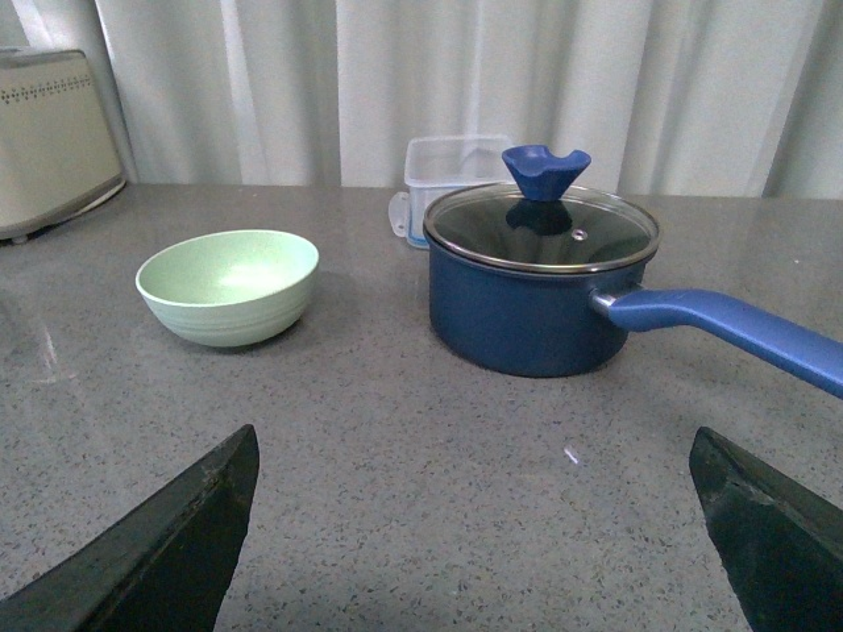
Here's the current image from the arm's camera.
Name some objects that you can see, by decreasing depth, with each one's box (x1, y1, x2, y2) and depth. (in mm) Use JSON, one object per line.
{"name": "clear plastic container", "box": [389, 134, 512, 248], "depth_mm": 721}
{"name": "white curtain", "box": [0, 0, 843, 198], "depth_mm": 652}
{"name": "beige toaster", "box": [0, 49, 125, 242], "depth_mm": 611}
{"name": "light green bowl", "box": [136, 230, 319, 348], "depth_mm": 445}
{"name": "blue pot with lid", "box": [424, 145, 843, 399], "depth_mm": 309}

